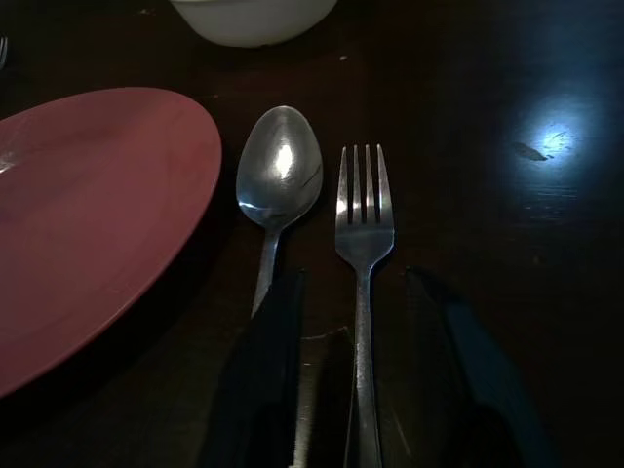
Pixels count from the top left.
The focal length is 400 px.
Estimate how far from the lens the fork near (x=365, y=219) is. Roughly is fine.
Around 16 centimetres.

Estimate how far from the lens pixel (x=82, y=297) is. Roughly is fine.
Around 17 centimetres.

Estimate how far from the lens pixel (x=181, y=138) is. Roughly is fine.
Around 21 centimetres.

Estimate how far from the lens pixel (x=16, y=302) is. Roughly is fine.
Around 17 centimetres.

Estimate how far from the lens pixel (x=557, y=139) is. Roughly is fine.
Around 17 centimetres.

Estimate how far from the lens pixel (x=234, y=360) is. Roughly is fine.
Around 7 centimetres.

